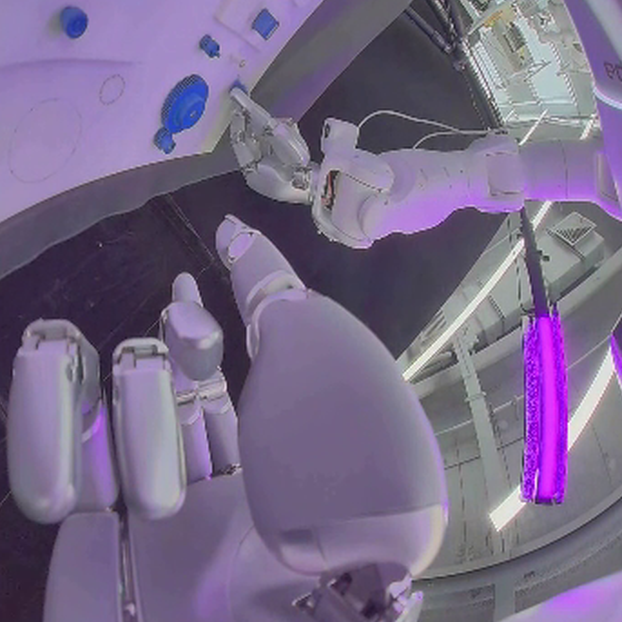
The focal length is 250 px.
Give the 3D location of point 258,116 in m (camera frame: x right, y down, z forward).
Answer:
(-0.060, -0.208, 0.285)

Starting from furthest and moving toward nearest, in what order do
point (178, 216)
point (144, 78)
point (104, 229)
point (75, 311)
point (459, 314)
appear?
point (459, 314) → point (178, 216) → point (104, 229) → point (75, 311) → point (144, 78)

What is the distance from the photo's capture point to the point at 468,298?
2.721 m

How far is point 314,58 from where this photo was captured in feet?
1.327

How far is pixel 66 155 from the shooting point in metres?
0.116

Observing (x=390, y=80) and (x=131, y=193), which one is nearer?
(x=131, y=193)

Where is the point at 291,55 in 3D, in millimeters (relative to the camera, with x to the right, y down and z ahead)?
(-13, -341, 329)

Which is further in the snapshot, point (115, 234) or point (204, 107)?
point (115, 234)

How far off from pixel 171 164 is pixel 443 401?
3354 millimetres

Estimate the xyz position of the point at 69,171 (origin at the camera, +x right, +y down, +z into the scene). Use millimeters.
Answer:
(-198, -104, 129)

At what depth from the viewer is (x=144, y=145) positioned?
203mm

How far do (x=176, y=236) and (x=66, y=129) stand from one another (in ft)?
2.936

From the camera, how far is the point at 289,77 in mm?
391

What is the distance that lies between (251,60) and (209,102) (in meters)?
0.074

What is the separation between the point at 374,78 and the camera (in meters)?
0.625

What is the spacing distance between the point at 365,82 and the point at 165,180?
2.139 feet

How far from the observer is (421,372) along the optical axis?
2949 mm

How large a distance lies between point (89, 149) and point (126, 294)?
27.29 inches

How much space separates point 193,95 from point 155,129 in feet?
0.169

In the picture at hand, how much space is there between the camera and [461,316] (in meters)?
2.625

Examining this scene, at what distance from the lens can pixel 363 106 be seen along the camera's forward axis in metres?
0.660

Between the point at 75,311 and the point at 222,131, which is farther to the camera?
the point at 75,311

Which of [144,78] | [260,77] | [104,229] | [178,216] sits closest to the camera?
[144,78]
